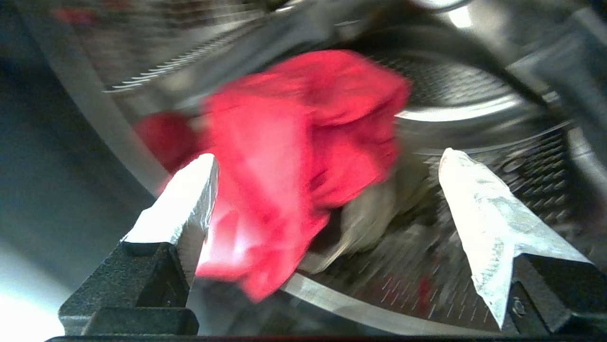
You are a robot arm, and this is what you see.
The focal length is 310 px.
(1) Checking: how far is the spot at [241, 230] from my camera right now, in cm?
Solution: Close to 24.2 cm.
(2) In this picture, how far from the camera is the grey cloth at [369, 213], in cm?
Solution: Depth: 32.3 cm.
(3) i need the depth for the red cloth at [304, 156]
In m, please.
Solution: 0.242 m.
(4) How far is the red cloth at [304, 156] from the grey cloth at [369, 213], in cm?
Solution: The distance is about 12.0 cm.
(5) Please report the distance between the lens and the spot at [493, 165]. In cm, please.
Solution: Close to 43.3 cm.
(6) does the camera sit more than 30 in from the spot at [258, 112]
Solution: No
